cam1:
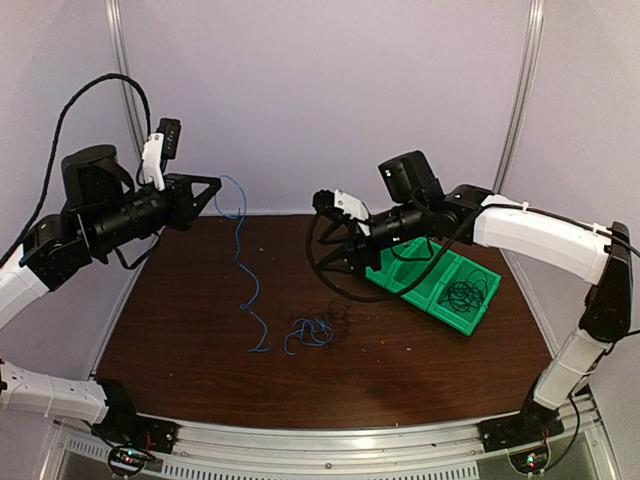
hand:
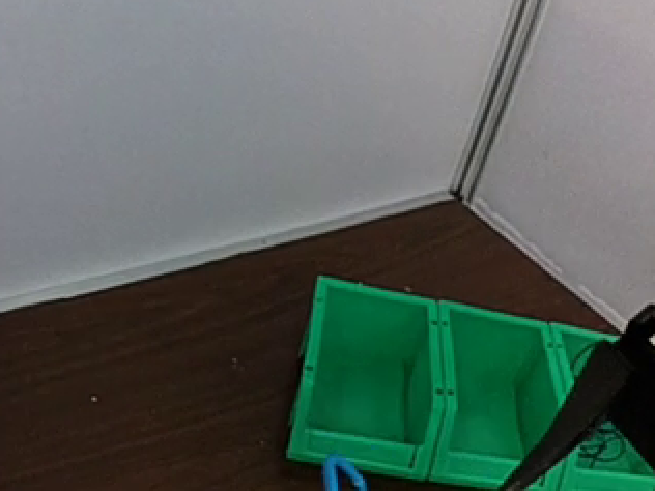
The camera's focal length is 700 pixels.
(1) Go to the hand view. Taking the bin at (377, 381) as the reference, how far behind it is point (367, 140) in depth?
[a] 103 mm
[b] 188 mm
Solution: b
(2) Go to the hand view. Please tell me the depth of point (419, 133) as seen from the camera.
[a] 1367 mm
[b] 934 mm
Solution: b
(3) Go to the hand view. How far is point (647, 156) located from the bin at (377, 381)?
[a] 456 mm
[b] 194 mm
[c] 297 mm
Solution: a
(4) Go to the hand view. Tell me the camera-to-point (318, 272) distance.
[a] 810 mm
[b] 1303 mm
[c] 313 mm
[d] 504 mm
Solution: a
